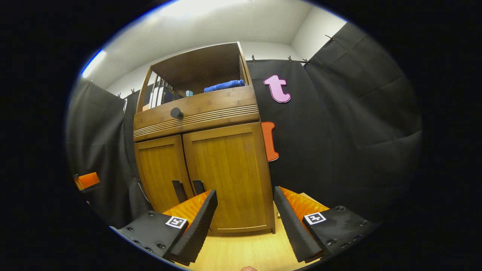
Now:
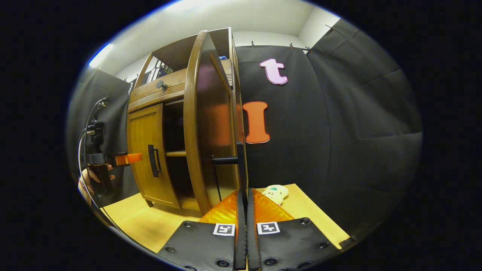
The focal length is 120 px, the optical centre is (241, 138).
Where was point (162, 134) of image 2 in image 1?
[186, 168]
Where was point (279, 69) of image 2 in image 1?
[282, 86]
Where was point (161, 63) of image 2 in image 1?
[161, 80]
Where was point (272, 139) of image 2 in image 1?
[280, 157]
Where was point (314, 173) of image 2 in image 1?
[320, 181]
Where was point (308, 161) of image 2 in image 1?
[314, 172]
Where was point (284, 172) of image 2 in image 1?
[294, 183]
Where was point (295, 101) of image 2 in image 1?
[299, 118]
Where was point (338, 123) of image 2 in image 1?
[338, 135]
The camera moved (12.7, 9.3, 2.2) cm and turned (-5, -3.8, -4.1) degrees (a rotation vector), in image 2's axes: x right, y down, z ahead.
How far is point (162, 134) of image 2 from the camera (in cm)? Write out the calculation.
Same point in image 1: (186, 168)
Lens distortion: too large to triangulate
Depth by eye ≈ 39.2 cm
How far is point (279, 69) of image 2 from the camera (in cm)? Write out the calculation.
Same point in image 1: (282, 86)
Lens distortion: too large to triangulate
Depth by eye ≈ 81.0 cm
